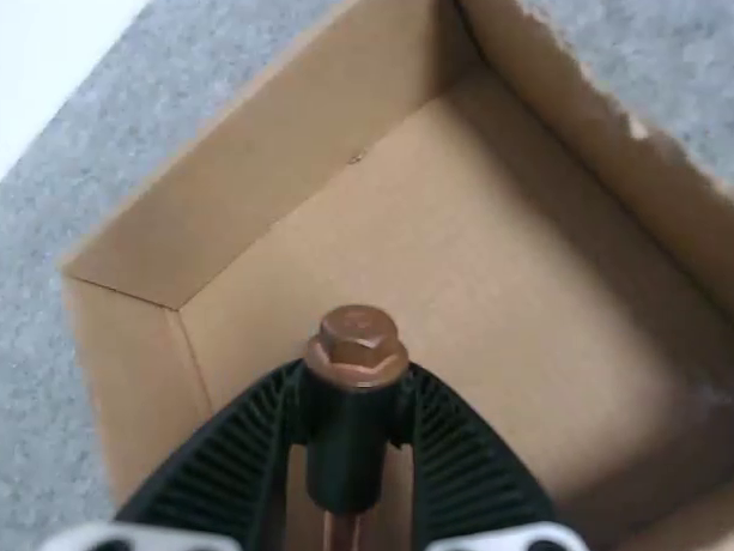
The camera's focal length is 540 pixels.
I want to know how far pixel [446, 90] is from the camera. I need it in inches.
Roughly 7.4 inches
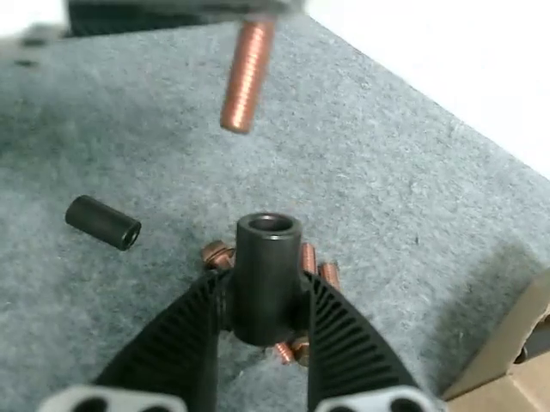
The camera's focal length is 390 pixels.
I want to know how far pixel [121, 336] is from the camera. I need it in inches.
Roughly 6.9 inches
